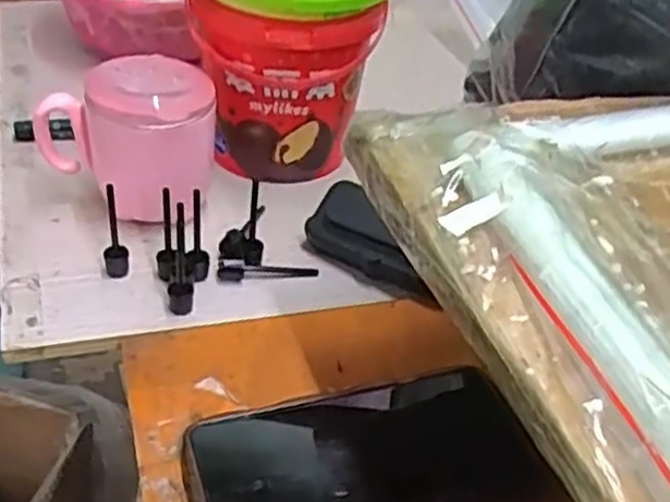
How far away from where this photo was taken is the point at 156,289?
1.607 feet

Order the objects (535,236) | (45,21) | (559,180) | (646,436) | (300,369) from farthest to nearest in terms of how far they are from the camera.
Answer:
(45,21), (300,369), (559,180), (535,236), (646,436)

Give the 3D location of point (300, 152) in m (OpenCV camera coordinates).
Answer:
(-0.025, -0.069, 0.573)

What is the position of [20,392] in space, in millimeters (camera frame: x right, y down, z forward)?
(-300, 135, 749)

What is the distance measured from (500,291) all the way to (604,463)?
0.077 metres

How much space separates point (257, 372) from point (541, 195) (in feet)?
0.634

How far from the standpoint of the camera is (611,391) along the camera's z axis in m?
0.243

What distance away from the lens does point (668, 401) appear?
9.11 inches

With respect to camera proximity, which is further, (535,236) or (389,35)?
(389,35)

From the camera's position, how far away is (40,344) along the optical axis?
44.6 cm

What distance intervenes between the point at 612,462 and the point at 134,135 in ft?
1.155

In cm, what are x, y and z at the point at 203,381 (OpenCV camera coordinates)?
(-7.1, 7.0, 42.6)

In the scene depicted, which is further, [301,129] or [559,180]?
[301,129]

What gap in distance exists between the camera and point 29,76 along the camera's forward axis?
687 millimetres

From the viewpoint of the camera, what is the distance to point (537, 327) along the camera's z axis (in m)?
0.273

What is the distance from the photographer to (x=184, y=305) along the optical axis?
46.8 cm

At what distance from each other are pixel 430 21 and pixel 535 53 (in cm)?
37.8

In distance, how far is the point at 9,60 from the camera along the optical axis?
2.194ft

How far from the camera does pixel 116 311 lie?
1.549 ft

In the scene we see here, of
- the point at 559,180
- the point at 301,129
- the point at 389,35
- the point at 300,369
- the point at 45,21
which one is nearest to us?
the point at 559,180

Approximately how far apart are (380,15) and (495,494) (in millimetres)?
316

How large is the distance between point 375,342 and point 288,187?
176 millimetres
